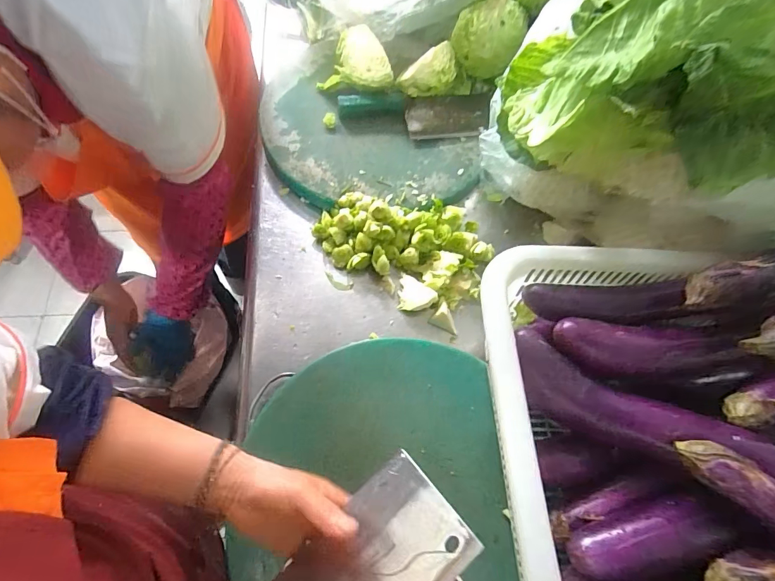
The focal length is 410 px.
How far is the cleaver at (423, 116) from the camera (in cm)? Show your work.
Opposite edges: (337, 116), (488, 116)
Physical size ≈ 24.3 cm
Size in the image = 488 - 337 = 151 px
Depth = focal length × physical size / size in the image = 410 × 24.3 / 151 = 66.0 cm
